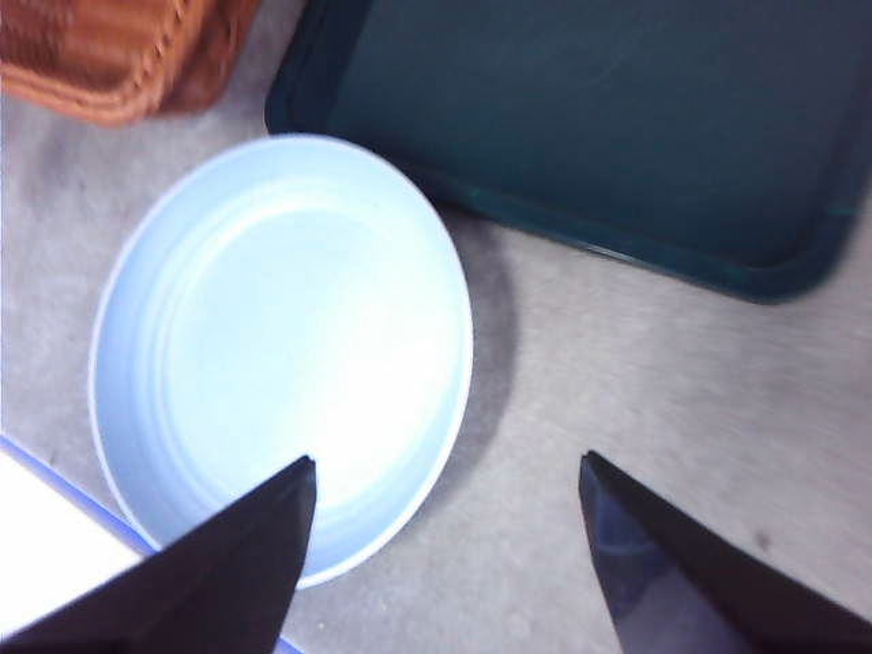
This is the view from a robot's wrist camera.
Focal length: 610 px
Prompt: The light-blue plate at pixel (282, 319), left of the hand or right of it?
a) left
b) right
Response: a

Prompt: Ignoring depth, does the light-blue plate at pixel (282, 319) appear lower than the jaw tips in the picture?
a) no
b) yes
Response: a

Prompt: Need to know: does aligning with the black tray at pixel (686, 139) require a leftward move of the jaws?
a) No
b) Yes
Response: a

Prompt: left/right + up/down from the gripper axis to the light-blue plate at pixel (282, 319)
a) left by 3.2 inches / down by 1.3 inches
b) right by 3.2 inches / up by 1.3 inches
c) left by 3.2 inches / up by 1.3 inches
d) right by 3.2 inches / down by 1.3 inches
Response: a

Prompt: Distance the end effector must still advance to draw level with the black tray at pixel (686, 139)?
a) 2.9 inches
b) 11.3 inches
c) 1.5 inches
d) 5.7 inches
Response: d

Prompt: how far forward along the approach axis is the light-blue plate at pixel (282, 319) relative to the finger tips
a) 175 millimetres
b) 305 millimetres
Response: a

